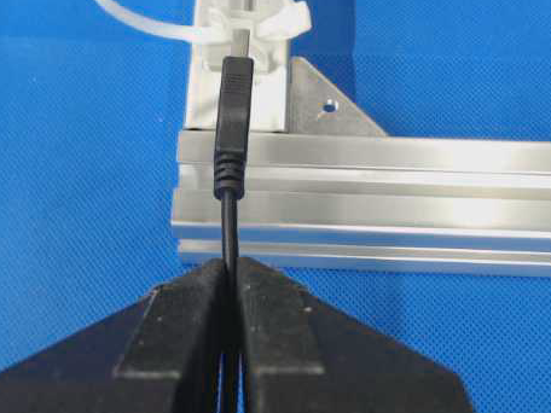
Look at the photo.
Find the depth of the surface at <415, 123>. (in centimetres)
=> 25.6 centimetres.
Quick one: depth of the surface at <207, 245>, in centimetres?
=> 22.0 centimetres.
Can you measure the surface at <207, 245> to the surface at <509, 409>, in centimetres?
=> 9.3 centimetres.
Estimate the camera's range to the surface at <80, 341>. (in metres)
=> 0.095 metres.
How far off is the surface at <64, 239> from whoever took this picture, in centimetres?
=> 23.5 centimetres.
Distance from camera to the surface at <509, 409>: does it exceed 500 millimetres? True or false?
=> False.
